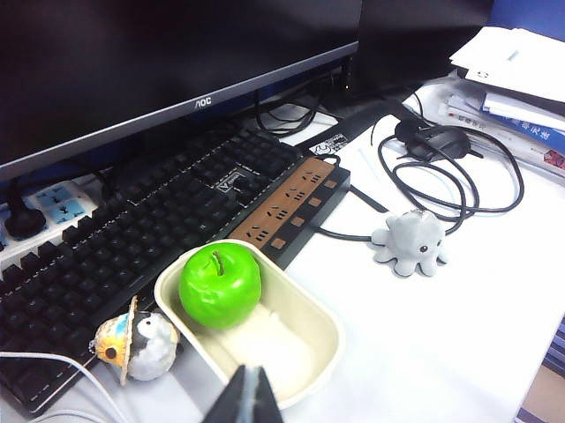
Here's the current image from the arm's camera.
is the octopus located at [410, 242] more distant from the lens than the cream bowl located at [327, 348] -> yep
The spot at pixel [357, 38] — depth? (Unit: millimetres) -> Depth: 665 millimetres.
What's the depth of the spot at pixel [141, 50] in this frame? (Unit: millimetres) -> About 398 millimetres.
